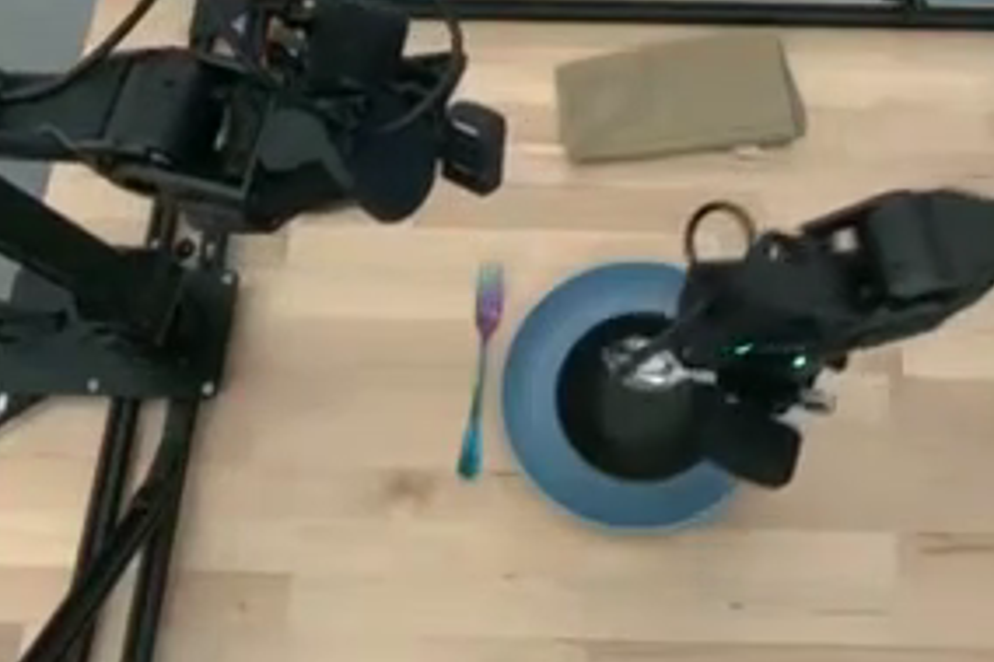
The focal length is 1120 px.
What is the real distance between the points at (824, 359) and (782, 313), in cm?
8.8
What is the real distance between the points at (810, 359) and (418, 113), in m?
0.299
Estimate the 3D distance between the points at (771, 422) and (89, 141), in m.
0.452
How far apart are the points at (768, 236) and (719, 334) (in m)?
0.177
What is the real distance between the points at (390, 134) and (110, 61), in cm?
15.5
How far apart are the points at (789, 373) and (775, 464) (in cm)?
6.2
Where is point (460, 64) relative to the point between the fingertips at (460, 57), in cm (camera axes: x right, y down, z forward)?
0.2, 0.6, -1.4
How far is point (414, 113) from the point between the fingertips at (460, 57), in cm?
9.3
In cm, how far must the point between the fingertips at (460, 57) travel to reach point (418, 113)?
9.4
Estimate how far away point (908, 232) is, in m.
0.637
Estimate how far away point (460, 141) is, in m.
0.673
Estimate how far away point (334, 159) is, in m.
0.562
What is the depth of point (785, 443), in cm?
75.0
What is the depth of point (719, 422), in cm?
74.8
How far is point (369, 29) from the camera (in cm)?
64.6
